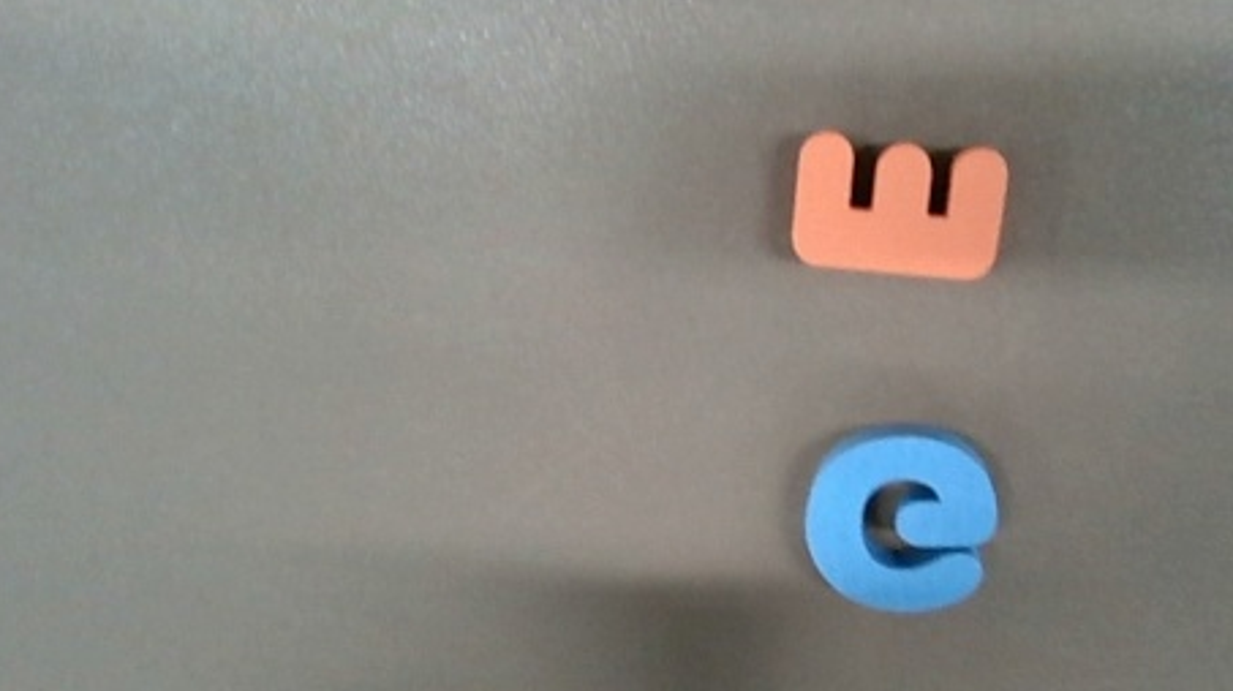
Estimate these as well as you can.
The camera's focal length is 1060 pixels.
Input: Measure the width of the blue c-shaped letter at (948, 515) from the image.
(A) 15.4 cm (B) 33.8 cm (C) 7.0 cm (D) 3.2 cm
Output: (D)
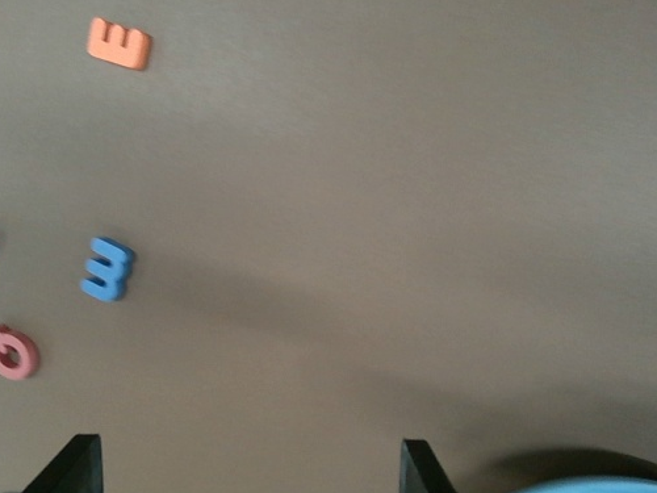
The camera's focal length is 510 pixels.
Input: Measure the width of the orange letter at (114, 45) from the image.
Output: 1.9 cm.
